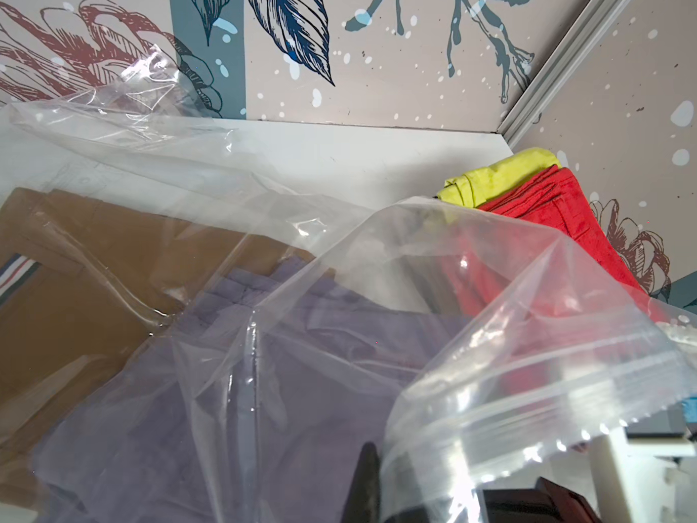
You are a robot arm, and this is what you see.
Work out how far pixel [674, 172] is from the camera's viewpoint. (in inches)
Its depth is about 19.6 in.

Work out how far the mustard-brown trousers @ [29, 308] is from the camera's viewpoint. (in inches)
Its depth is about 12.3 in.

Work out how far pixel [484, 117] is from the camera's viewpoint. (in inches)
Its depth is about 29.3 in.

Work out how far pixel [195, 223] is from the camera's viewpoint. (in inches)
Its depth is about 15.8 in.

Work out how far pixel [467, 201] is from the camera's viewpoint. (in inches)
Its depth is about 15.8 in.

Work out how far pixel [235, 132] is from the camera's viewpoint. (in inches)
Its depth is about 20.2 in.

